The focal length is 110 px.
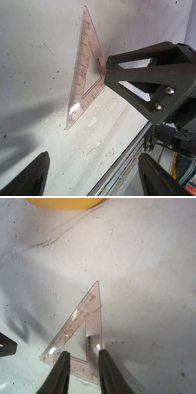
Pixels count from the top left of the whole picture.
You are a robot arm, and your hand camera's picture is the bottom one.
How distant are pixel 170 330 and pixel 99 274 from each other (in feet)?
0.217

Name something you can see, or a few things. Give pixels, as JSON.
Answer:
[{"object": "pinkish see-through triangular set square", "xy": [93, 320]}]

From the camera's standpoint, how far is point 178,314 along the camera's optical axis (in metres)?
0.080

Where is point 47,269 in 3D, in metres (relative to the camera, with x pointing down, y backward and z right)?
(-0.032, -0.134, -0.066)

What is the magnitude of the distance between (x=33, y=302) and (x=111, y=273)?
11.6 centimetres

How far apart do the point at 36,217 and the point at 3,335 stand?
0.526ft

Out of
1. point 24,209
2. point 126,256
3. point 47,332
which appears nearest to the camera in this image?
point 126,256

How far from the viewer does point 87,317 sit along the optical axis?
0.109 metres

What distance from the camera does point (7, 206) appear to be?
0.625 feet

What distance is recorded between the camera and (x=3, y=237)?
0.636ft

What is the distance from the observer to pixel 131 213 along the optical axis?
9.2 cm

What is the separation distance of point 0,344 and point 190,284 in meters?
0.198

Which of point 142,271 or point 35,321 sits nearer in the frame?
point 142,271

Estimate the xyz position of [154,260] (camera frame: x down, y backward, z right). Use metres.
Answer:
(-0.024, -0.085, 0.040)

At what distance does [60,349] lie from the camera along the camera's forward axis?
0.123m

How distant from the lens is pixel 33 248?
14.9cm

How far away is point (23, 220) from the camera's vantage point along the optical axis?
16.2 centimetres

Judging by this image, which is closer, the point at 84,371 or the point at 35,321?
the point at 84,371
